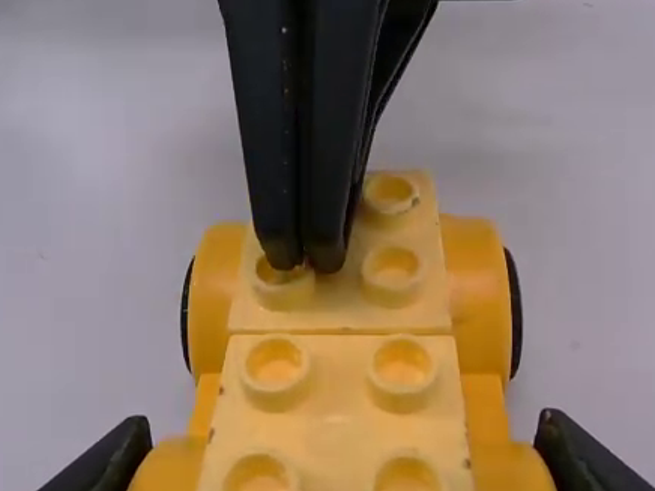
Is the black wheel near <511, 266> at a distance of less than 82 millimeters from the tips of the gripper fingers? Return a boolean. true
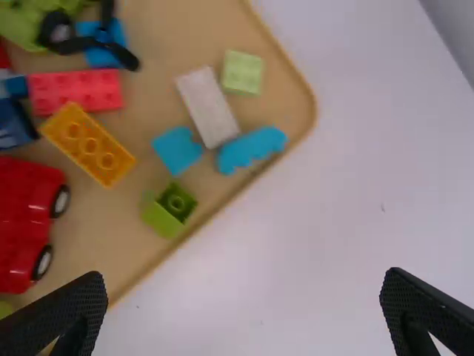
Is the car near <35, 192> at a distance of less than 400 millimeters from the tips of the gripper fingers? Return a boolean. true
